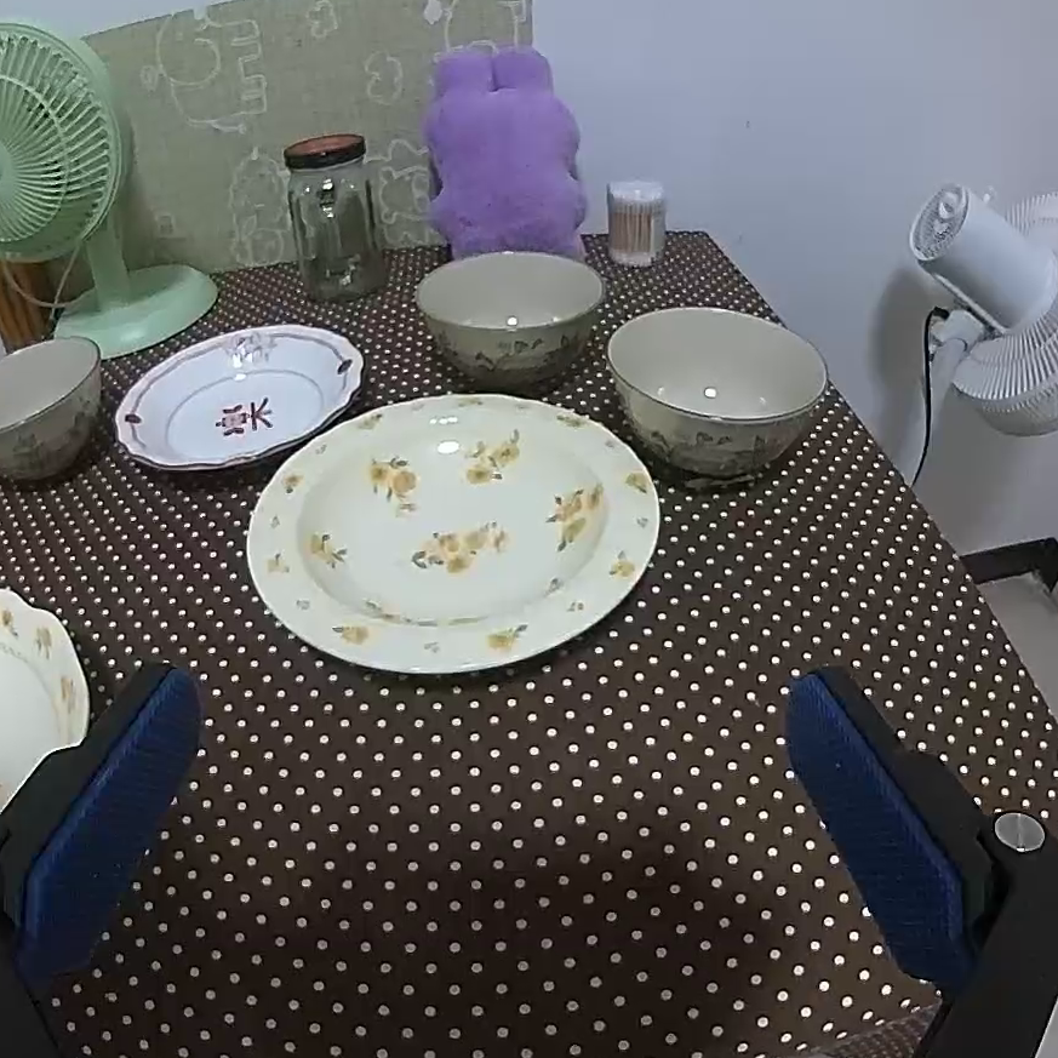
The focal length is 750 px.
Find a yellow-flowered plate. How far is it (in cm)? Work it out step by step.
Location: (446, 537)
Edges: (249, 534), (657, 534)
Size in pixels = 657 − 249 = 408 px
Real size ≈ 19.9 cm
Distance from the camera = focal length × real size ÷ size in pixels = 750 × 19.9 ÷ 408 = 36.6 cm
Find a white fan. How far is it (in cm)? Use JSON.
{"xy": [1052, 279], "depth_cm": 58.8}
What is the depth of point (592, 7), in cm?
61.0
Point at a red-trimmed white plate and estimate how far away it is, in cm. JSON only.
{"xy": [230, 400], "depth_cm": 51.0}
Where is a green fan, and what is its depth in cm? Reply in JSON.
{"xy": [15, 126], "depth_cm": 43.0}
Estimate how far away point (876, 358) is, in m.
0.874
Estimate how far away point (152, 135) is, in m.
0.642
